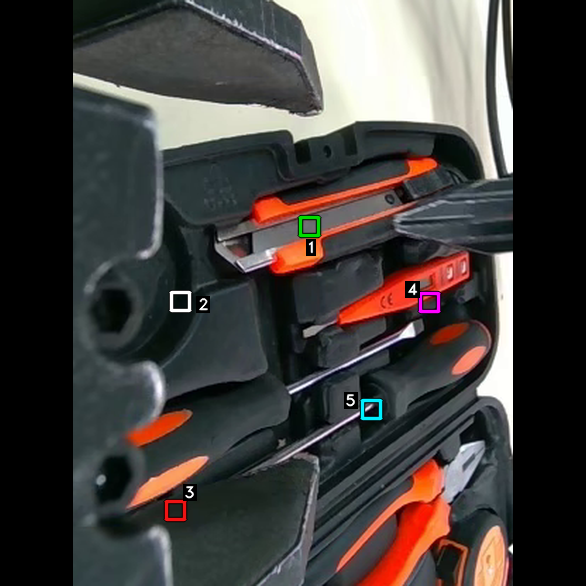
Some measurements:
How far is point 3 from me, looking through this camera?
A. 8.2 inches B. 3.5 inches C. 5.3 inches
B.
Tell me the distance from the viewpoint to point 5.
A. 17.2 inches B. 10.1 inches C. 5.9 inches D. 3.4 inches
B.
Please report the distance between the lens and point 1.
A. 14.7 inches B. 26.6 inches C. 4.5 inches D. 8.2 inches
D.
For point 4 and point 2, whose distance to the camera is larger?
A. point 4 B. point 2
A.
